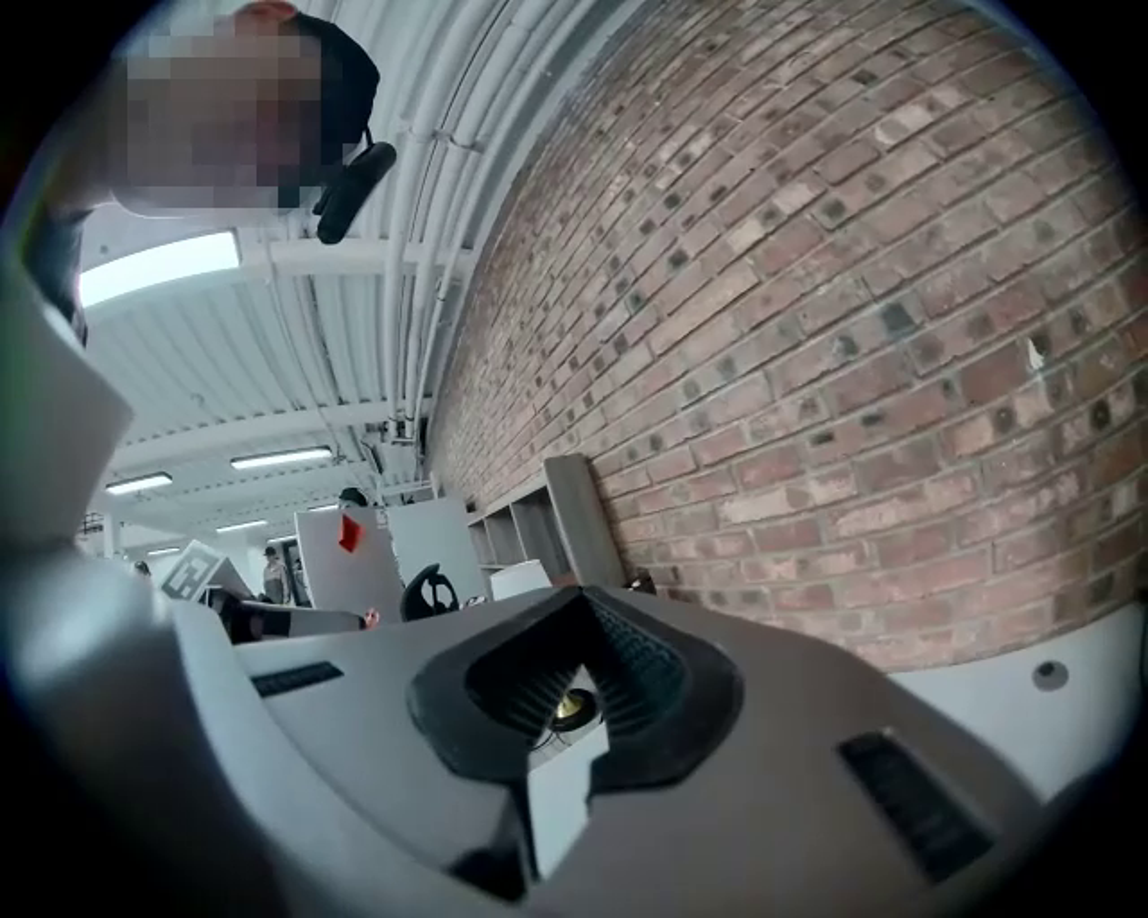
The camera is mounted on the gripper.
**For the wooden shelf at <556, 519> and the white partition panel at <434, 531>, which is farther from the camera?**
the white partition panel

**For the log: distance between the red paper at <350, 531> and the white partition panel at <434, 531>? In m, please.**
0.49 m

